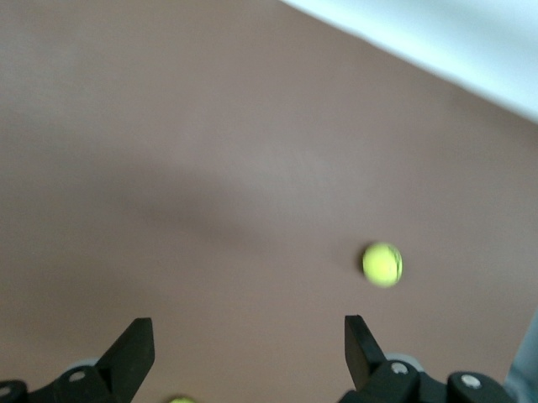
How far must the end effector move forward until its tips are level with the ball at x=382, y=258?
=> 37.7 cm
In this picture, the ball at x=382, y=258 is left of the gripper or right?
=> Right
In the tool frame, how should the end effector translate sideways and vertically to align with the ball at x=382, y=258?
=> Right 20.2 cm, down 7.8 cm
